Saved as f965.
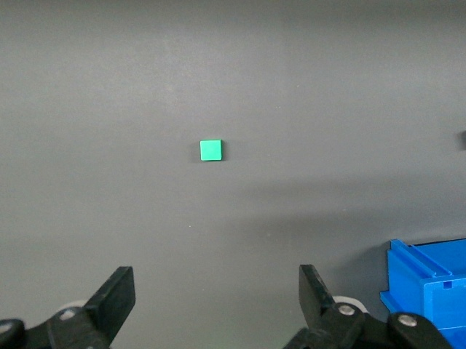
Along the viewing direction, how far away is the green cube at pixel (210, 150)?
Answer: 50.5 centimeters
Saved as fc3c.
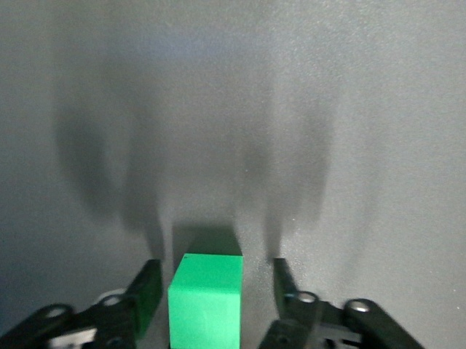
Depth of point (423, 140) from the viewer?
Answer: 14.5 centimeters
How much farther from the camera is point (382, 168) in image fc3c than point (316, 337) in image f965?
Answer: 6.5 centimeters
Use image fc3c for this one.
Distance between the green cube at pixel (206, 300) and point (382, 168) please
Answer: 11.1 centimeters
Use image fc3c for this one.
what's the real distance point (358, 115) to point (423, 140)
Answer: 3.7 centimeters
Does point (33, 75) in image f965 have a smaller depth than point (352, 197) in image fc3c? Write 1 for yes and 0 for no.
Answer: 0
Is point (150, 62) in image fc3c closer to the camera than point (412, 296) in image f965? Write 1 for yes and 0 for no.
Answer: 1
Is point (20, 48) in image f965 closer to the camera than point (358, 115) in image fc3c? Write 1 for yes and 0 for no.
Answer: 0
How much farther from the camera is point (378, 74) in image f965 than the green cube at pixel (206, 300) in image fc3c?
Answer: 38.5 centimeters
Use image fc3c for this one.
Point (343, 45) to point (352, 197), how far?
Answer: 7.9 centimeters
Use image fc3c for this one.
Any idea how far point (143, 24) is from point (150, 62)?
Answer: 1.8 centimeters
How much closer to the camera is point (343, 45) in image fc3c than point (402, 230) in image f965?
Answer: 43.1 centimeters
